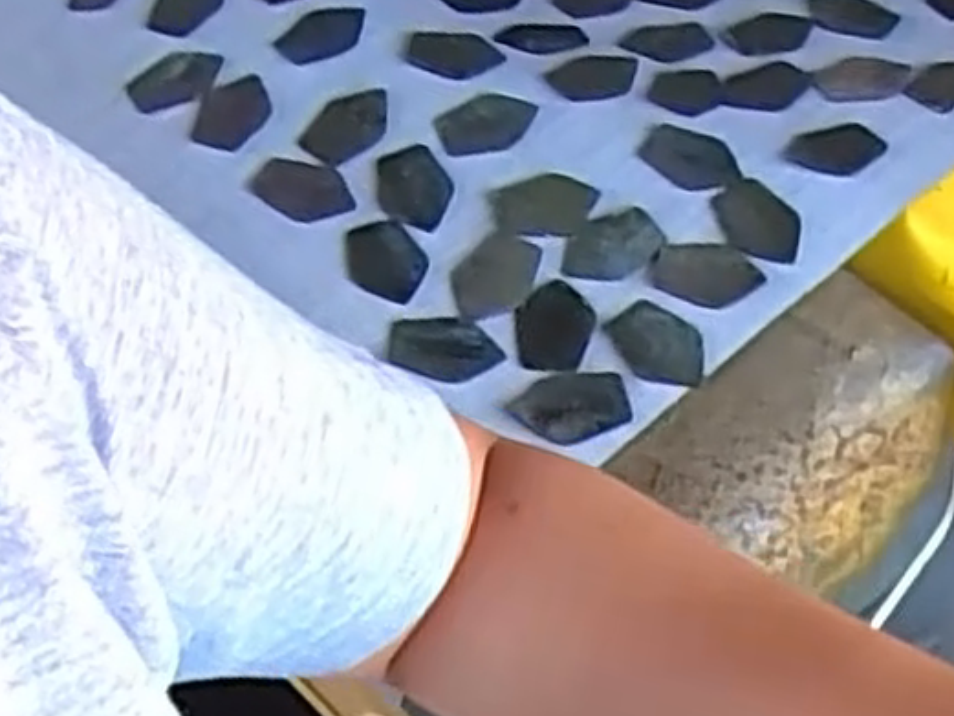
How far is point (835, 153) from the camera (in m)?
0.690
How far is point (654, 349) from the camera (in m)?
0.617
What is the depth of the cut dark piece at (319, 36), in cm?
74.6
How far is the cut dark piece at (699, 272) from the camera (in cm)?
64.1
